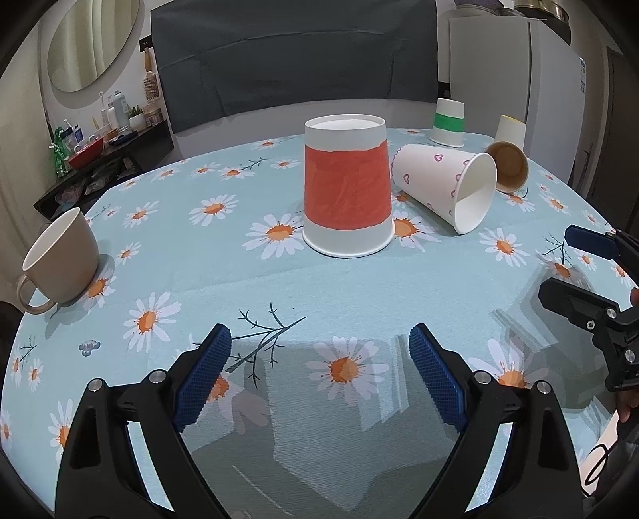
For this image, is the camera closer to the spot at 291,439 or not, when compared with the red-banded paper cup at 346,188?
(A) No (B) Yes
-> (B) Yes
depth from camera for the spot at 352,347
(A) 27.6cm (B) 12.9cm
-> (B) 12.9cm
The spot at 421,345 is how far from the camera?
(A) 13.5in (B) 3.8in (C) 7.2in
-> (B) 3.8in
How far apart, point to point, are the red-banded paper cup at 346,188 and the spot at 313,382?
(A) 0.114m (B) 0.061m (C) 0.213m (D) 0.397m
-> (A) 0.114m
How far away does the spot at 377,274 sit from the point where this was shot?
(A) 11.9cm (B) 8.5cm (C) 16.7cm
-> (C) 16.7cm
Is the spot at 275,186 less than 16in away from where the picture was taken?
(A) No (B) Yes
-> (B) Yes
